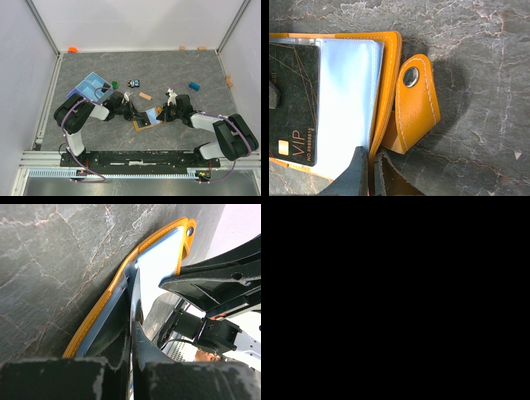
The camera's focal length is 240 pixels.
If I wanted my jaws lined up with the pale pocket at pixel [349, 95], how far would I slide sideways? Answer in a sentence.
The arm's lateral step to align the jaws with the pale pocket at pixel [349, 95] is 1.4 cm left.

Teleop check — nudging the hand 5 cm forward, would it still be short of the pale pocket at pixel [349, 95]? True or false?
false

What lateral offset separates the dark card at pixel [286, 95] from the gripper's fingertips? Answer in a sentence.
Relative to the jaws, the side-to-side position of the dark card at pixel [286, 95] is 6.1 cm left.

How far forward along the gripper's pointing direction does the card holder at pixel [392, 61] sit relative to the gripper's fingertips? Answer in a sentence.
For the fingertips to be even with the card holder at pixel [392, 61], the arm must advance 2.1 cm.

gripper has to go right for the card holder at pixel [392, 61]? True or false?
true

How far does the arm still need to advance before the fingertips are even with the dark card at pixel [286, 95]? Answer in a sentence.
Along the tool axis, the dark card at pixel [286, 95] sits beyond the tool tip by 4.2 cm.

